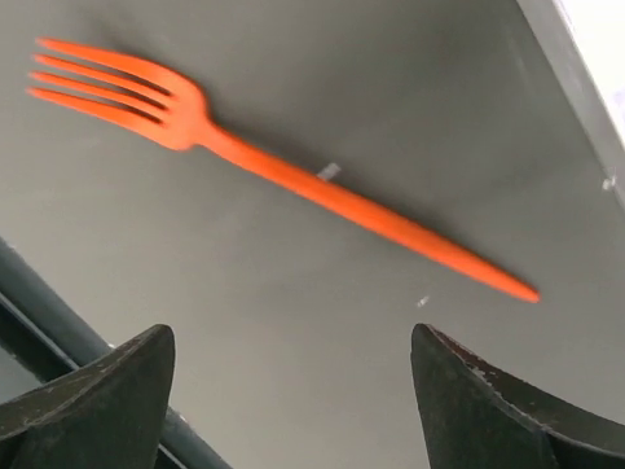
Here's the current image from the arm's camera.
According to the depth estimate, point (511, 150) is 0.165 meters from the camera.
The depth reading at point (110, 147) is 0.170 meters.
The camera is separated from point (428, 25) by 0.150 meters.
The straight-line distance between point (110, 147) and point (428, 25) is 0.108 meters.
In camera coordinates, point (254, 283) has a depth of 0.193 meters.
